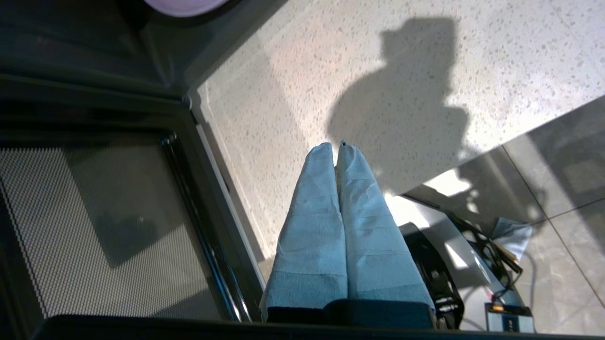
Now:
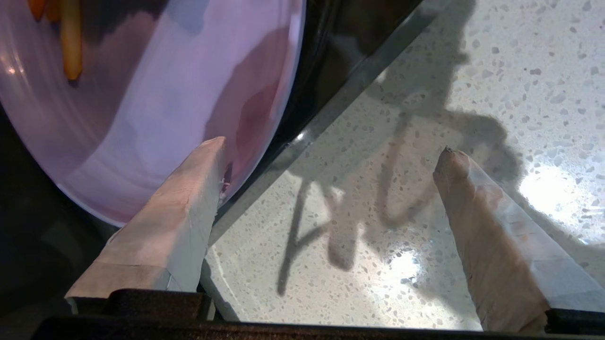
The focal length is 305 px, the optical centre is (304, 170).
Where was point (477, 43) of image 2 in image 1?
out of view
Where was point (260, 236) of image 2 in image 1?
[237, 74]
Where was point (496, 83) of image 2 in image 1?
out of view
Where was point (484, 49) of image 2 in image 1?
out of view
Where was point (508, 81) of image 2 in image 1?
out of view
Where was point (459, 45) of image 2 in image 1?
out of view
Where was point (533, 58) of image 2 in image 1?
out of view
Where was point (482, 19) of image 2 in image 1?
out of view
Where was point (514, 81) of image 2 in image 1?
out of view
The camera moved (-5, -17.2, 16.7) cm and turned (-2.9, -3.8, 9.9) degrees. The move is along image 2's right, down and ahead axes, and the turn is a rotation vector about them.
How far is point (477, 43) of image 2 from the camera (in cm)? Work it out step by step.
Match in image 1: out of view, so can't triangulate
Depth by eye ~ 13.4 cm
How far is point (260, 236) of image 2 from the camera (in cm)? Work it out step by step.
Match in image 1: (237, 74)
Lens distortion: small
With the camera's turn undone = (237, 74) rotated by (2.9, 3.8, -9.9) degrees = (240, 70)
Parallax in y = 70 - 236 = -166 px
Pixels from centre = 70 - 170 = -100 px
Depth = (focal length * move down - pixels from centre * move ahead) / parallax = (305 * (-17.2) - (-100) * 16.7) / (-166) = (-5246 - (-1670)) / (-166) = -3576 / (-166) = 21.5 cm
